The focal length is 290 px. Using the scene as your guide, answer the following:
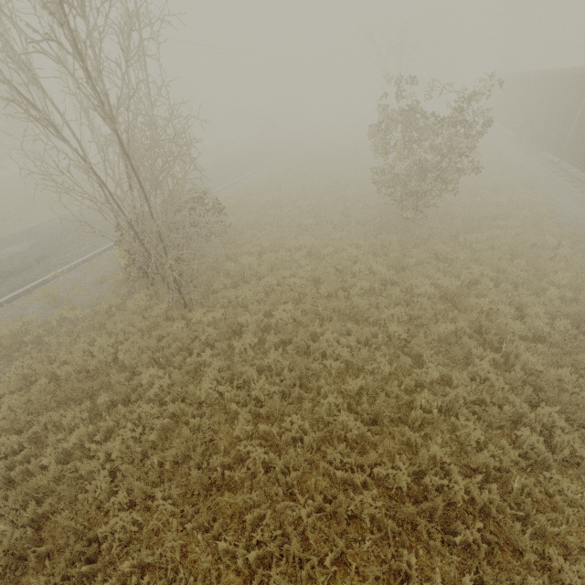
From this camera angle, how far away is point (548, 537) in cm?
435

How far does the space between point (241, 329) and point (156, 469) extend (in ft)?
12.0

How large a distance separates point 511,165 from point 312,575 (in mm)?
25058

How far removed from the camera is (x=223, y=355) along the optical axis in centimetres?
782

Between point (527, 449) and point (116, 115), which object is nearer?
point (527, 449)

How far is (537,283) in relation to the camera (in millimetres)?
9078

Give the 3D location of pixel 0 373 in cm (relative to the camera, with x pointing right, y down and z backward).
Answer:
(-765, 212, -766)

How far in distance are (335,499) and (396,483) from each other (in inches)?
42.5

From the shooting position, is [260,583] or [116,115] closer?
[260,583]

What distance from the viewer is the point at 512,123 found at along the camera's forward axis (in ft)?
78.7

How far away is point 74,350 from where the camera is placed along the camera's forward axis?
7.98 meters

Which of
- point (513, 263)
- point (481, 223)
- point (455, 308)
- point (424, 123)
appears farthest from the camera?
point (481, 223)

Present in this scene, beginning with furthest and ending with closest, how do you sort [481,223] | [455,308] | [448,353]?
[481,223]
[455,308]
[448,353]

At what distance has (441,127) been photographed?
10844mm

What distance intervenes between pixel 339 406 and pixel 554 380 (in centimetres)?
448

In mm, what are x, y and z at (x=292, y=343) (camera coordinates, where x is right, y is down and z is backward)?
(-13, 1392, -8023)

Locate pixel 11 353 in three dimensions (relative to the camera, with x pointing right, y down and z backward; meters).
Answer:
(-7.75, 1.68, -8.06)

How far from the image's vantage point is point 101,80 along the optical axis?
704 centimetres

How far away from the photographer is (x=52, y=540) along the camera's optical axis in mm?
4727

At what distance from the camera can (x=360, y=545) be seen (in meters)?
4.42
